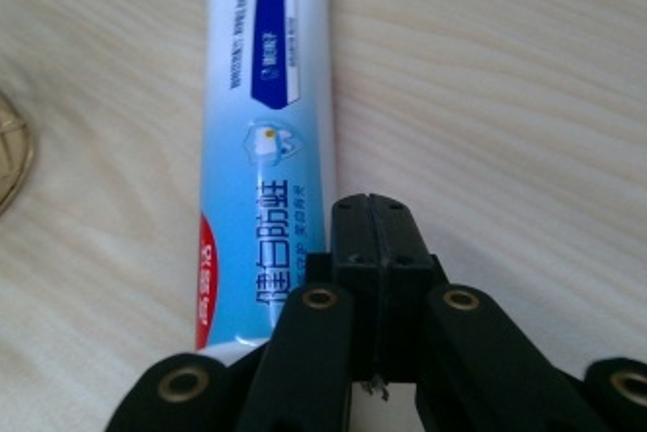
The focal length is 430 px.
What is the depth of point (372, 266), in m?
0.079
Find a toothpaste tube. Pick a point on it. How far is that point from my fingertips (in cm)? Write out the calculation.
Where the fingertips would meet: at (357, 222), depth ≈ 11.2 cm
Toothpaste tube: at (268, 167), depth ≈ 12.6 cm
Forward = object depth - fingertip depth = 12.6 - 11.2 = 1.4 cm
Right of the fingertips ≈ -2.5 cm
Down from the fingertips ≈ -1.5 cm
Straight-line distance = √(forward² + right² + down²) = √(1.4² + (-2.5)² + (-1.5)²) = 3.2 cm
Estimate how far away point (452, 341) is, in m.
0.062
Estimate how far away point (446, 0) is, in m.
0.176
